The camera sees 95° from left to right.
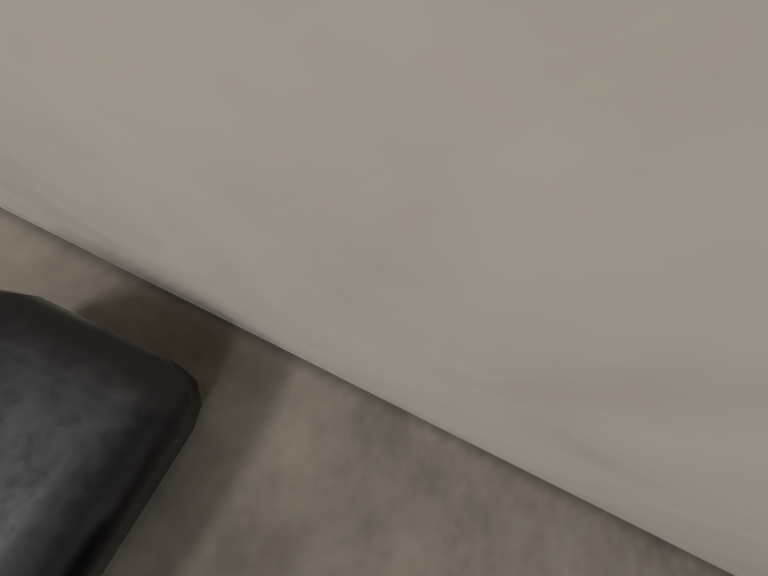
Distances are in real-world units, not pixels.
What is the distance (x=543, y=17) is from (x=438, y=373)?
0.494 meters

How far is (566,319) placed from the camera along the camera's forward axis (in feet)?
0.942

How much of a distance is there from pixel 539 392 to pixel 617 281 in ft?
0.878

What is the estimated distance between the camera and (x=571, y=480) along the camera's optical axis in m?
0.868

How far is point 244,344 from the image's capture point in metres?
0.945

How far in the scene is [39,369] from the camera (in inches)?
22.40

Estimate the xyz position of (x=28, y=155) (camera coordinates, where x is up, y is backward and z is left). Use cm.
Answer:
(18.3, -48.3, 49.0)

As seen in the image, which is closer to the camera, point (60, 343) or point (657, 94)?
point (657, 94)

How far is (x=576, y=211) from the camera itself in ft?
0.638

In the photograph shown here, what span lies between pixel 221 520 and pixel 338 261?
0.782m

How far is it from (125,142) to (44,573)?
631 mm

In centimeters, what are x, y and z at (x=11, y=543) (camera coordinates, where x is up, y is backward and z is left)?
(-36.1, -49.4, 52.6)

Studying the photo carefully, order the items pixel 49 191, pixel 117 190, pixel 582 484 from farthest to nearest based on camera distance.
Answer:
pixel 582 484 → pixel 49 191 → pixel 117 190

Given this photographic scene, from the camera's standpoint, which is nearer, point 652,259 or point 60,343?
point 652,259

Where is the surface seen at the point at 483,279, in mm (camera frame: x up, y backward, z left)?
(7, -287, -82)

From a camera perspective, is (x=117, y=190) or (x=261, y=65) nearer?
(x=261, y=65)

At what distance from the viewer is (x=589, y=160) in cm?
16.7

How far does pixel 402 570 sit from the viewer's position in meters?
0.864

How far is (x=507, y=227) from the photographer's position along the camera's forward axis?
0.226m

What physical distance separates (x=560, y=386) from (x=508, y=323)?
0.141m

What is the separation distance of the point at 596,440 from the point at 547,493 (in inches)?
25.59

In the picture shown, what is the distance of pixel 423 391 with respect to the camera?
0.710 m

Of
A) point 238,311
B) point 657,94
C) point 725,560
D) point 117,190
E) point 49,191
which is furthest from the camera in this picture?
point 725,560
